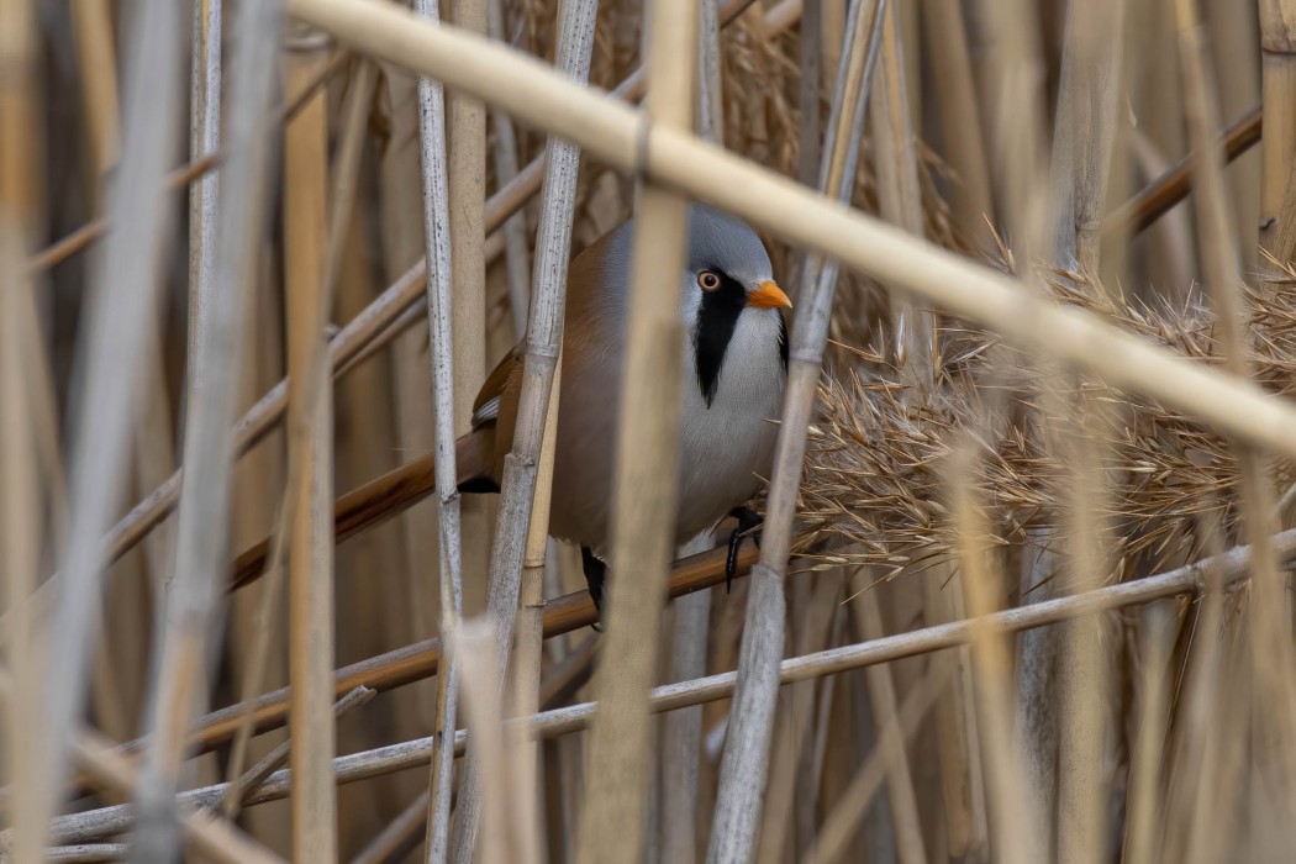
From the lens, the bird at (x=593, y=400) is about 48.6 cm away.
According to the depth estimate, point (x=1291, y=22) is 40.8 cm from the camera.
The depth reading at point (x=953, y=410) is 38.3 cm.
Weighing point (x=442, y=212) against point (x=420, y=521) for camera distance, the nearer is point (x=442, y=212).
